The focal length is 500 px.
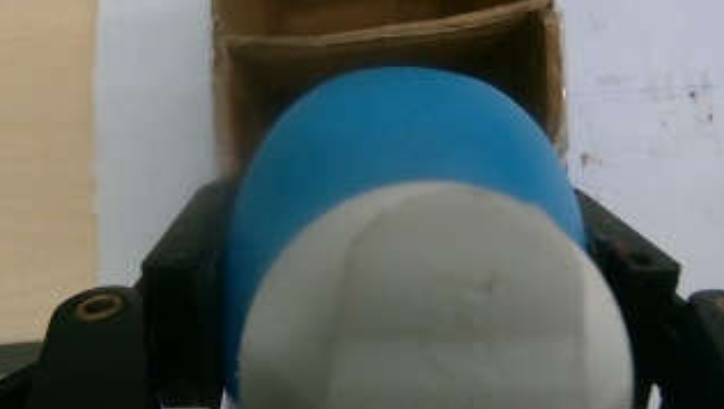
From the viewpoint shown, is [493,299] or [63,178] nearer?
[493,299]

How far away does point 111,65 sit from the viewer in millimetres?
311

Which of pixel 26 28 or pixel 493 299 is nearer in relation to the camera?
pixel 493 299

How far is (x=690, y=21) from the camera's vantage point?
0.309m

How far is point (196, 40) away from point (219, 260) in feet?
0.890

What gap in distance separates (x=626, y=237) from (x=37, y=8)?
383 millimetres

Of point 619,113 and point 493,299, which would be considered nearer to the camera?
point 493,299

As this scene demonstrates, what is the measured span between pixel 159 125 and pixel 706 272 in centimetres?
34.7

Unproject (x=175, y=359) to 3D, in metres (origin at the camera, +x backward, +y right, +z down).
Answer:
(-0.073, -0.028, 0.023)

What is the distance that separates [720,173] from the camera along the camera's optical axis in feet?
1.015

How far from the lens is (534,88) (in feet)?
0.501

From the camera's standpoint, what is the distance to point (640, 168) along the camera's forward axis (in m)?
0.309

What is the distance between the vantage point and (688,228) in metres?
0.309

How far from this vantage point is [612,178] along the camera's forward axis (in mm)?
309

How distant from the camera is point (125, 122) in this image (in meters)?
0.311

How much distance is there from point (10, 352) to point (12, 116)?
16.1 cm

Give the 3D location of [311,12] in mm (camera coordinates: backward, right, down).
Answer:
(-303, -32, -120)

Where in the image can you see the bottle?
[401, 152]
